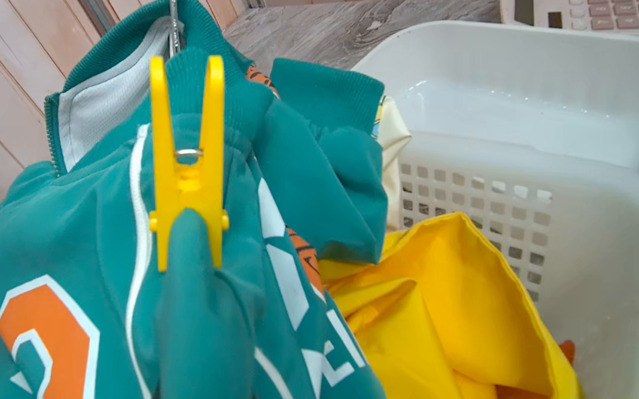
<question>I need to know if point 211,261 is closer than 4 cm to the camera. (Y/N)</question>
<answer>N</answer>
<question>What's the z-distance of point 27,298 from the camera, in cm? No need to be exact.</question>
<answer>around 12 cm</answer>
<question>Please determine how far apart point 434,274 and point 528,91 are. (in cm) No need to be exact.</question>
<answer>around 24 cm</answer>
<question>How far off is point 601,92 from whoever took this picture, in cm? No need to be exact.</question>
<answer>around 39 cm</answer>
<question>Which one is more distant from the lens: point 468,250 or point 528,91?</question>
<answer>point 528,91</answer>
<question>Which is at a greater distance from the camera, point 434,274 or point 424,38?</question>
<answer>point 424,38</answer>
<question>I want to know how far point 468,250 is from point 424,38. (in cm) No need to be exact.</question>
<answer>around 27 cm</answer>
